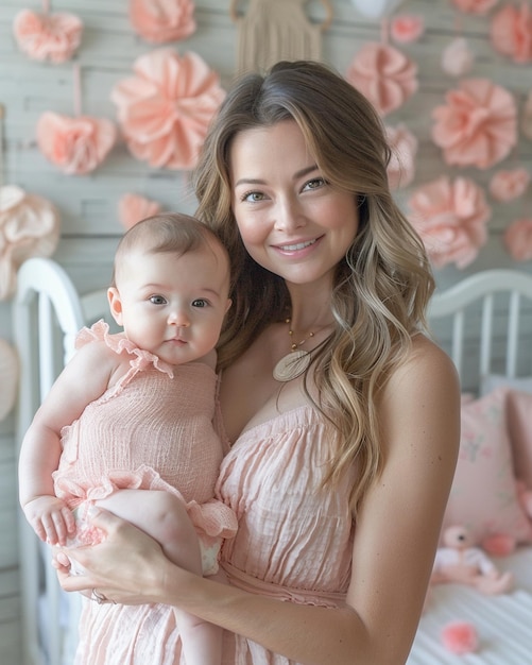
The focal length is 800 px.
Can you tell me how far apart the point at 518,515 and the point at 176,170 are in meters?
1.37

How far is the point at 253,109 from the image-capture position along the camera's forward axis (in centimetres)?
125

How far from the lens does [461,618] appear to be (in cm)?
195

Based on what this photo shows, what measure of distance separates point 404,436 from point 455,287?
1.43 m

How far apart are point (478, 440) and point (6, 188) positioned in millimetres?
1461

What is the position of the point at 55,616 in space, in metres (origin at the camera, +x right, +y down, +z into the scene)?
(-0.49, 0.67, 1.88)

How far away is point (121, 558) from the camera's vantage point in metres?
1.04

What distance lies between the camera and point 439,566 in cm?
215

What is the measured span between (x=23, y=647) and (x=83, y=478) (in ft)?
4.32

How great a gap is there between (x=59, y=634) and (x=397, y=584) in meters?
1.15

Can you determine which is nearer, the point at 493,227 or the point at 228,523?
the point at 228,523

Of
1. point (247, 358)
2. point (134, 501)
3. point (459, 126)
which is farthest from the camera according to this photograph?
point (459, 126)

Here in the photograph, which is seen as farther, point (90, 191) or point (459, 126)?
point (459, 126)

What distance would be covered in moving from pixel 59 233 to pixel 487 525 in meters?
1.42

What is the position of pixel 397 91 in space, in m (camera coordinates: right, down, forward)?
(0.39, -0.71, 2.38)

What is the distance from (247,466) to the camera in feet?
3.84

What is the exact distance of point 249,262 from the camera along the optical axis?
147 cm

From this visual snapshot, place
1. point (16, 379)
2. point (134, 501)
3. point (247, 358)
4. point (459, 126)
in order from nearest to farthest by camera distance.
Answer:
point (134, 501)
point (247, 358)
point (16, 379)
point (459, 126)

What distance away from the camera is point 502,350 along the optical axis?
2756 millimetres

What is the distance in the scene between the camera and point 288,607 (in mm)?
1071

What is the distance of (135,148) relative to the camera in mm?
2082

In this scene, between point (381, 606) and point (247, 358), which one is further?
point (247, 358)

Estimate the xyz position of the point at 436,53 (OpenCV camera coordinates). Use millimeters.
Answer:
(531, -865, 2498)
